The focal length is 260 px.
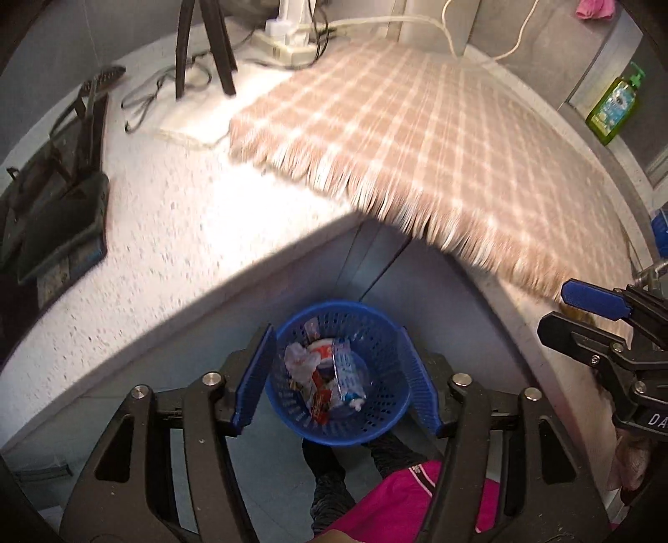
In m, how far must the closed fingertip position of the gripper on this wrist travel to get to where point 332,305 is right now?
0.322

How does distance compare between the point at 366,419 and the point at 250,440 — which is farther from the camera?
the point at 250,440

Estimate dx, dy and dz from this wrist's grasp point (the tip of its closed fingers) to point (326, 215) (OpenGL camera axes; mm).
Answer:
(-6, 72, -67)

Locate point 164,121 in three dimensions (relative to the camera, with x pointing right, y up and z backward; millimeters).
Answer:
(-204, 170, -221)

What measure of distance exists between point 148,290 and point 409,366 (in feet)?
0.594

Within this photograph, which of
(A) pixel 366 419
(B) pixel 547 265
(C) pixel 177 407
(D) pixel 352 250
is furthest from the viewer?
(A) pixel 366 419

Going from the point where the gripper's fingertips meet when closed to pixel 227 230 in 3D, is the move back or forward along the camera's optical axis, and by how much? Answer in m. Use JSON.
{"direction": "forward", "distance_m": 0.051}

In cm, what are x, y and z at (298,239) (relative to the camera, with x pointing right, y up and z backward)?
(-2.7, 1.8, -18.7)

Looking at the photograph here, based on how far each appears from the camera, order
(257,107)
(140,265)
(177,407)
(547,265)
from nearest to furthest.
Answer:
1. (177,407)
2. (140,265)
3. (547,265)
4. (257,107)

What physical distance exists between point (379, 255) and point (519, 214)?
0.784 feet

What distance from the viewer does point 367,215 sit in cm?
22.2

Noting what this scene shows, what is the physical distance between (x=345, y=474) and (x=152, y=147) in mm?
1026

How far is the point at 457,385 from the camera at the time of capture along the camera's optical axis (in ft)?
0.231

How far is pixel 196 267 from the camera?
16.8 cm

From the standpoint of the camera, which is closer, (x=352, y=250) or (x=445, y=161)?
(x=445, y=161)

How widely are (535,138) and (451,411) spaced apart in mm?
505

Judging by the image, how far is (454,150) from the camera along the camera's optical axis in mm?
246

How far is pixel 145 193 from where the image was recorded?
185 mm

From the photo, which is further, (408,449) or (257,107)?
(408,449)

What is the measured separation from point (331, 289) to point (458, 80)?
1.606 feet

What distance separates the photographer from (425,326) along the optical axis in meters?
0.400

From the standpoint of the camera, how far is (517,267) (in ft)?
0.618

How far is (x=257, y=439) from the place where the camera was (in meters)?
0.747

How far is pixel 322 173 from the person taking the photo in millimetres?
199

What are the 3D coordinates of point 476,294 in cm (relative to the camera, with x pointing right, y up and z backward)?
(15.9, -3.4, -25.7)

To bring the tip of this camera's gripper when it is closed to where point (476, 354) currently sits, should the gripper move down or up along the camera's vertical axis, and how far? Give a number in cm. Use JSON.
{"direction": "down", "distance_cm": 9.2}

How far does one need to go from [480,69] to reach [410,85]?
1.376 ft
